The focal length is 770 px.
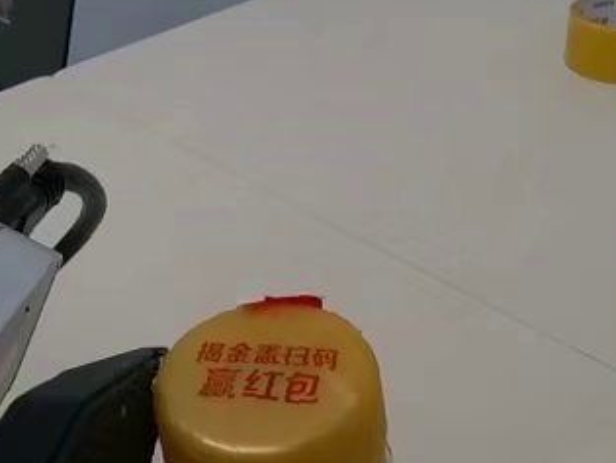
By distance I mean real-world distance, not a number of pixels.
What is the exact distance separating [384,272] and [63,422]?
0.322 m

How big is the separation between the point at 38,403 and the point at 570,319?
12.20 inches

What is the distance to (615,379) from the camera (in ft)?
1.033

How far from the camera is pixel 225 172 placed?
0.486 meters

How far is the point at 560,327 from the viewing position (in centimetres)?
34.4

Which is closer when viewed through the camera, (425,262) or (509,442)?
(509,442)

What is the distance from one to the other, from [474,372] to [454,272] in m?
0.070

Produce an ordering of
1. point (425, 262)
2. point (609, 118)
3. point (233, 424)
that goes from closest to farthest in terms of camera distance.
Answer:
point (233, 424)
point (425, 262)
point (609, 118)

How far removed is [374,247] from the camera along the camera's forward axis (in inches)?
16.05

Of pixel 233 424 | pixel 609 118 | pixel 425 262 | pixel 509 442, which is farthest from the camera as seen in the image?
pixel 609 118

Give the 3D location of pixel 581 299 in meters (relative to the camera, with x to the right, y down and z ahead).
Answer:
(0.130, 0.032, 0.357)

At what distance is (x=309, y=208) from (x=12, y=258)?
337 millimetres

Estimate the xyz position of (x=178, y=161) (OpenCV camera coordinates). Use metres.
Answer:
(-0.081, -0.044, 0.503)

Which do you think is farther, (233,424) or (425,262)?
(425,262)

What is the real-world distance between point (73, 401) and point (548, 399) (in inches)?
10.60

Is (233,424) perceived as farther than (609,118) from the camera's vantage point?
No

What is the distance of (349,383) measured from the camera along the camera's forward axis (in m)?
0.090

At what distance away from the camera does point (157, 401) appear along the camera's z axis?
0.090 m

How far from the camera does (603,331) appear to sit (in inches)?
13.37

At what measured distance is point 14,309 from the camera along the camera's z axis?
0.105m

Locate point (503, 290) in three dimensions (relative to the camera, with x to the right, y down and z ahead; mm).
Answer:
(95, 29, 370)

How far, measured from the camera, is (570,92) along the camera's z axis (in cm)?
53.4

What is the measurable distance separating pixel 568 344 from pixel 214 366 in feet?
0.902
